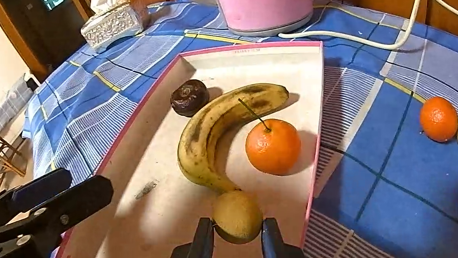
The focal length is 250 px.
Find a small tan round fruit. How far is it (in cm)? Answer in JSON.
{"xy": [237, 216], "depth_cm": 11.5}
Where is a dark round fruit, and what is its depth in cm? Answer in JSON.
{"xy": [189, 97], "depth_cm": 24.2}
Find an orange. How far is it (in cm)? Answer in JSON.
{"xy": [273, 146], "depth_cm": 16.8}
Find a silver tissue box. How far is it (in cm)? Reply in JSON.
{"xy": [117, 20], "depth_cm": 50.8}
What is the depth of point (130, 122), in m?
0.243
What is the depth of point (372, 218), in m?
0.150
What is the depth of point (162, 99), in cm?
27.9
